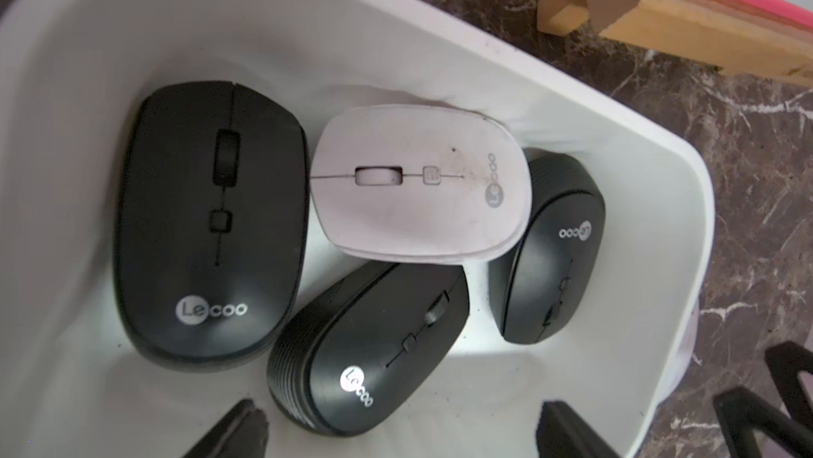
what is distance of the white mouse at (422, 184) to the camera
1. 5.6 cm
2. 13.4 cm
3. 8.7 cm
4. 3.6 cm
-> 2.
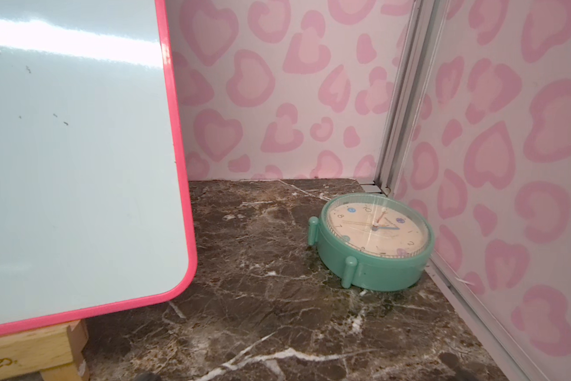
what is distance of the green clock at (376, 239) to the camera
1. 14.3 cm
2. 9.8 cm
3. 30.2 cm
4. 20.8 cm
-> 3.
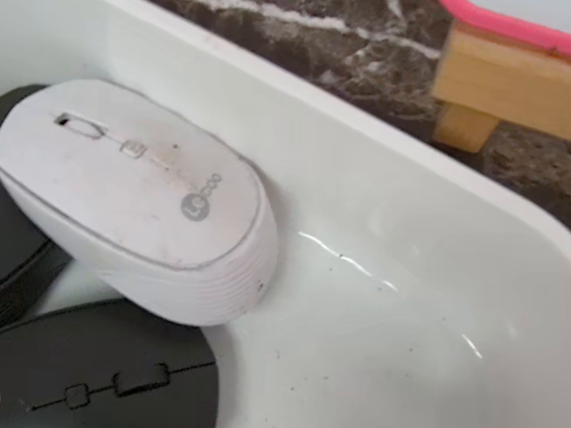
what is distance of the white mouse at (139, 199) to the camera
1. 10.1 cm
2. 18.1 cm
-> 2.
